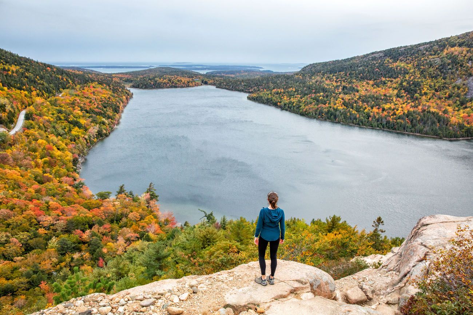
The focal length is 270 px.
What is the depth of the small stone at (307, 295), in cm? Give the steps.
Edge pixels: (300, 297), (314, 294)
Physical span: about 38.0 cm
Span in the image = sqrt((314 - 300)^2 + (297 - 294)^2) = 14 px
Depth = focal length * physical span / span in the image = 270 * 38.0 / 14 = 732.9 cm
